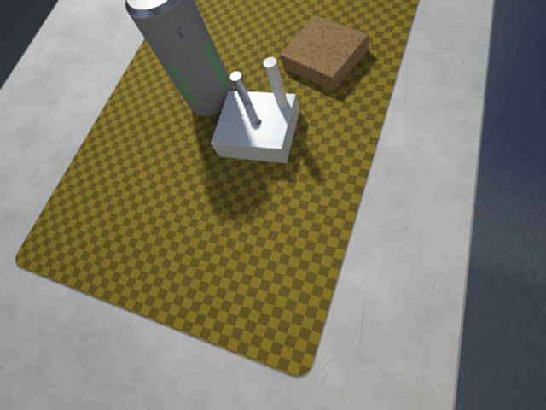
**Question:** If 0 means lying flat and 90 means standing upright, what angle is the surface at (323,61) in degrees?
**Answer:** 0

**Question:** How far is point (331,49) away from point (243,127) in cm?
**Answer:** 12

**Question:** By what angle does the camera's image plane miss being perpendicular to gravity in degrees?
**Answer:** 27

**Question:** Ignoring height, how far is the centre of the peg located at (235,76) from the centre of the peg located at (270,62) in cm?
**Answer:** 4

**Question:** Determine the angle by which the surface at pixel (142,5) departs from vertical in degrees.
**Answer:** 88

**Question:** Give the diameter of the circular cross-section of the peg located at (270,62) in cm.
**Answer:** 1

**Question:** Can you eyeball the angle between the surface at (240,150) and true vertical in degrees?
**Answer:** 0

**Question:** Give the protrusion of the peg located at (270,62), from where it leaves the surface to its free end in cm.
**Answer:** 5

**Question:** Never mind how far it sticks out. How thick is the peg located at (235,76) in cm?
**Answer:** 1

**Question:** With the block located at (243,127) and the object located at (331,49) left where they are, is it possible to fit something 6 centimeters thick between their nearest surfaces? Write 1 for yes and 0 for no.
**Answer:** 0

